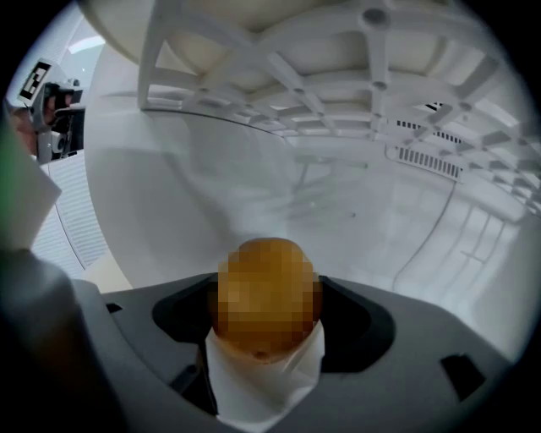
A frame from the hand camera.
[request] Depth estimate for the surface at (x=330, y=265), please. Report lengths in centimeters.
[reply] 17.8 centimeters.
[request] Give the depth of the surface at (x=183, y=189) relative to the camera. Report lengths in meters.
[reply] Its depth is about 0.086 meters.
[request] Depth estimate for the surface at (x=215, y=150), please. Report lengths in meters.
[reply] The depth is 0.094 meters.
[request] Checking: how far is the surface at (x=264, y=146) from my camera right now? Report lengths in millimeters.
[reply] Close to 131 millimeters.
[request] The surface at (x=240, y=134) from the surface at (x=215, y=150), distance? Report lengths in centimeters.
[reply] 3.0 centimeters
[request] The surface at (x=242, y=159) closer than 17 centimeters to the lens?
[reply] yes
